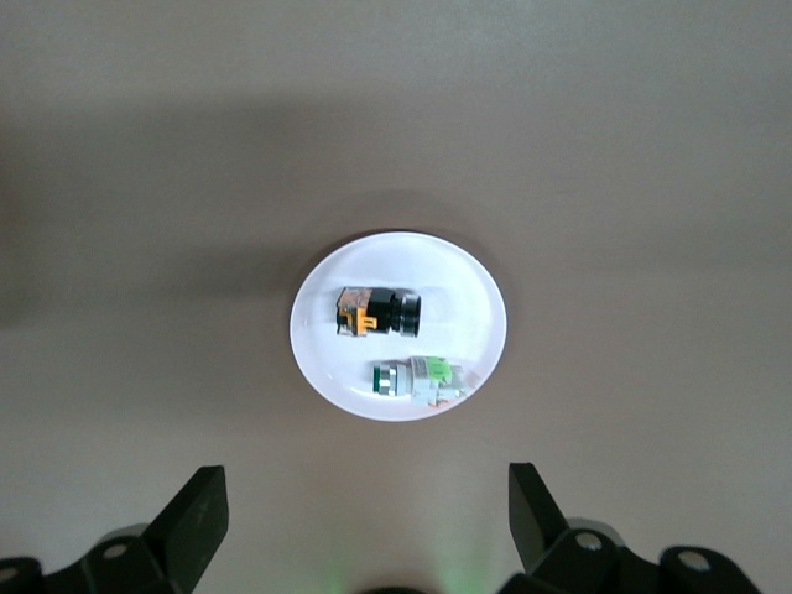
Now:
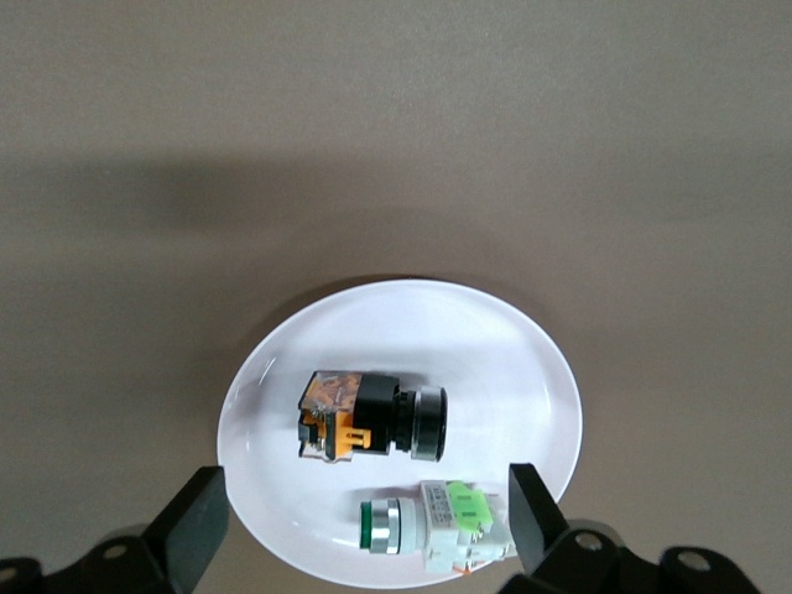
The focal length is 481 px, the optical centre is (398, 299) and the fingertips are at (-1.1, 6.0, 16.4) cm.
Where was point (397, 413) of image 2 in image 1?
[392, 309]
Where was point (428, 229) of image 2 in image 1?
[412, 202]
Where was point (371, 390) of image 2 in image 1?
[378, 296]
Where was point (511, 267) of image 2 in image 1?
[463, 224]
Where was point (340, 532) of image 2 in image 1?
[362, 387]
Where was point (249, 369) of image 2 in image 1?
[307, 285]
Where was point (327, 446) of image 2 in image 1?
[352, 327]
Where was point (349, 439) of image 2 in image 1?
[365, 323]
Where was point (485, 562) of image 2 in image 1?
[448, 403]
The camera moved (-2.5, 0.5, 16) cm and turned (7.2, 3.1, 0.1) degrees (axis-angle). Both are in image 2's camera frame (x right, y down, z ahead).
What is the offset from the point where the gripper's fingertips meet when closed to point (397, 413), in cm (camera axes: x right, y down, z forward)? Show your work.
Match in image 1: (392, 309)
Lens distortion: small
Without the rotation = (392, 309) rotated by (-7.2, -3.1, -0.1) degrees = (366, 370)
Shift in y = 370 - 413 = -43 px
Pixels from centre = 370 - 299 = 71 px
Depth = (focal length · move down - pixels from centre · move ahead) / shift = (481 · 0.5 - 71 · 16) / (-43) = (240.5 - 1136) / (-43) = -895.5 / (-43) = 20.8 cm
Right of the camera = (x - centre x) · depth / focal length = (397 - 398) · 20.8 / 481 = 0.0 cm
Down from the camera = (y - centre y) · depth / focal length = (413 - 299) · 20.8 / 481 = 4.9 cm
Offset = (right, down, depth) - fingertips = (0.0, 4.9, 20.8) - (-1.1, 6.0, 16.4) = (1.1, -1.1, 4.4) cm
Between the fingers? no
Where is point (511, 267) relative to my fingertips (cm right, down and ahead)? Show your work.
Match in image 1: (463, 224)
Lens distortion: small
Without the rotation = (463, 224) rotated by (-7.2, -3.1, -0.1) degrees = (436, 285)
Shift in x = 436 - 511 = -75 px
Pixels from centre = 436 - 398 = 38 px
Depth = (focal length · move right - pixels from centre · move ahead) / shift = (481 · (-2.5) - 38 · 16) / (-75) = (-1202.5 - 608) / (-75) = -1810.5 / (-75) = 24.1 cm
Right of the camera = (x - centre x) · depth / focal length = (511 - 398) · 24.1 / 481 = 5.7 cm
Down from the camera = (y - centre y) · depth / focal length = (267 - 299) · 24.1 / 481 = -1.6 cm
Offset = (right, down, depth) - fingertips = (5.7, -1.6, 24.1) - (-1.1, 6.0, 16.4) = (6.8, -7.6, 7.7) cm
Between the fingers? no
